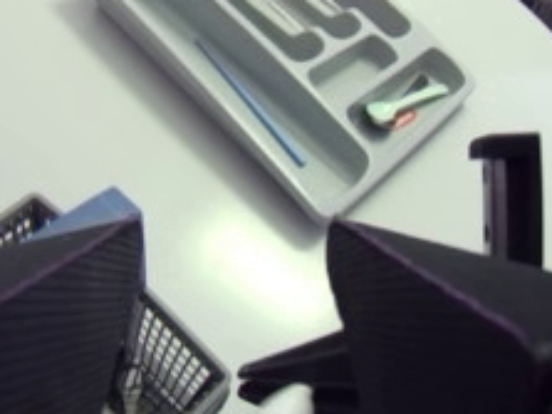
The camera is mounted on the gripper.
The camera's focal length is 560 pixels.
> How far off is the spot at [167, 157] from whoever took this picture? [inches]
18.6
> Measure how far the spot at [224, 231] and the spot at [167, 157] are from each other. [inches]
3.3
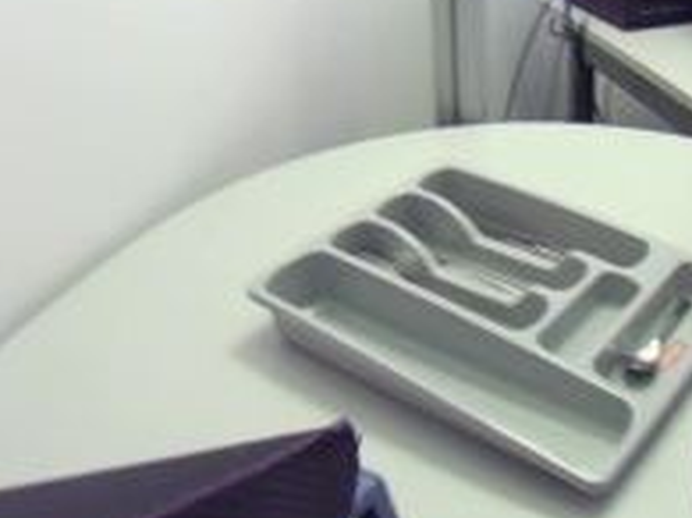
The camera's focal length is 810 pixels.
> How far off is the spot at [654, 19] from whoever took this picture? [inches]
53.0
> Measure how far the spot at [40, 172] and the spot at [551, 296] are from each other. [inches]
21.1
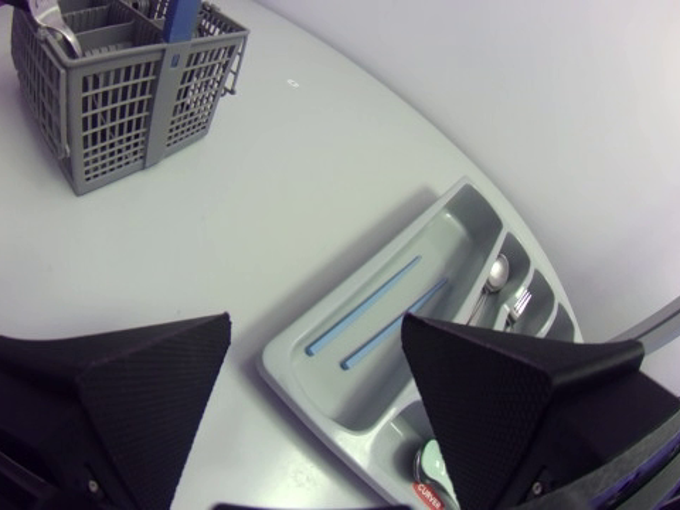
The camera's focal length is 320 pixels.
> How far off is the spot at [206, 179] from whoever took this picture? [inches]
10.1
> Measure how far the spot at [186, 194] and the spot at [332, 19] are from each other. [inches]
23.3
